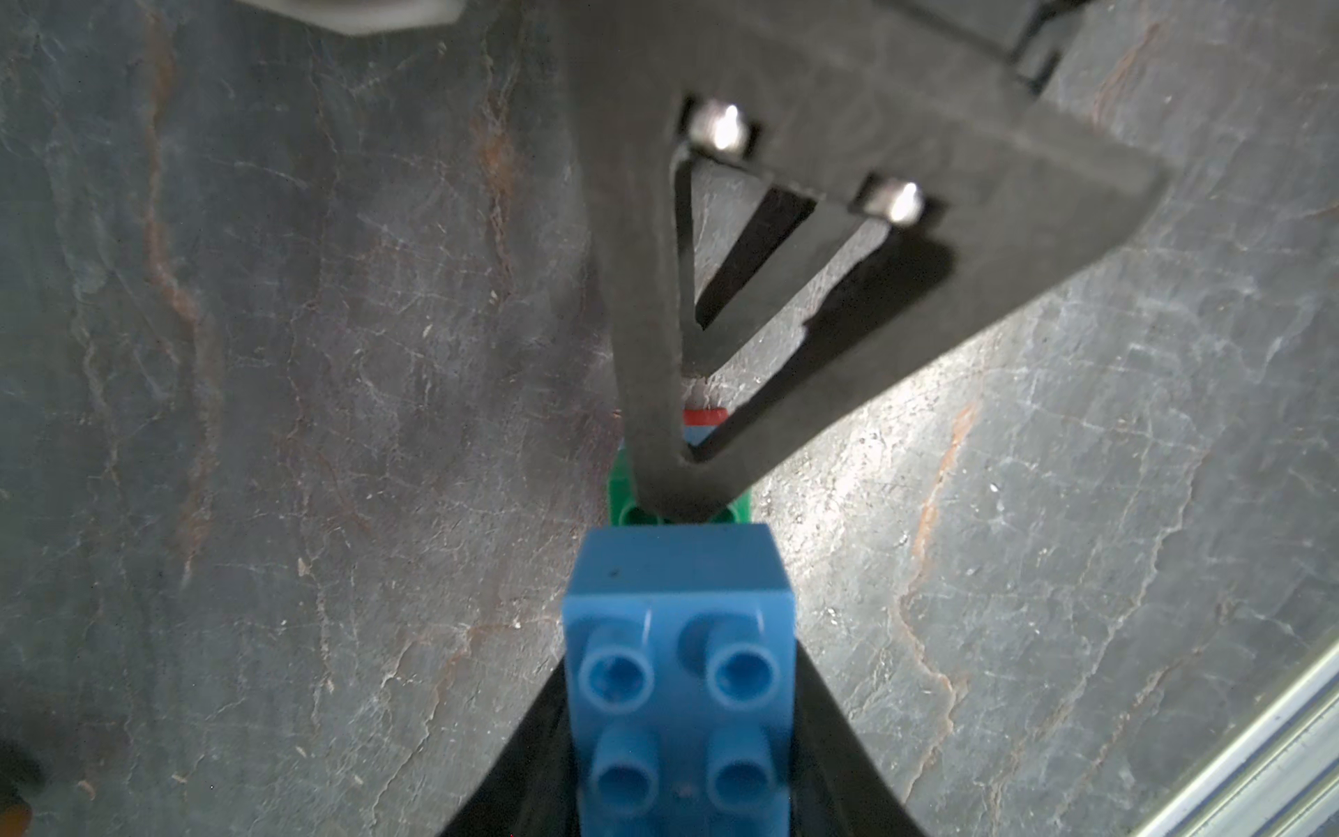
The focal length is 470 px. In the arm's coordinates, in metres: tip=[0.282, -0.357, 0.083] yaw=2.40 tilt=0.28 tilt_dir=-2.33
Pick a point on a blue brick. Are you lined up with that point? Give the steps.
Blue brick: at (681, 600)
Going straight down, the gripper lands at: (675, 672)
Offset right in the picture ≈ 0.001 m
Offset up in the picture ≈ 0.028 m
Picture right, in the arm's axes = (cos(yaw), sin(yaw)) = (cos(2.40), sin(2.40)) = (-0.737, 0.675)
Picture up, in the arm's axes = (-sin(yaw), cos(yaw)) = (-0.675, -0.737)
Move = offset right · picture right + offset up · picture up = 0.001 · (-0.737, 0.675) + 0.028 · (-0.675, -0.737) = (-0.020, -0.020) m
New position = tip + move = (0.282, -0.357) + (-0.020, -0.020) = (0.262, -0.377) m
Length of the move = √((-0.020)² + (-0.020)²) = 0.028 m
Lined up (within 0.02 m)? 0.028 ≥ 0.02, so no
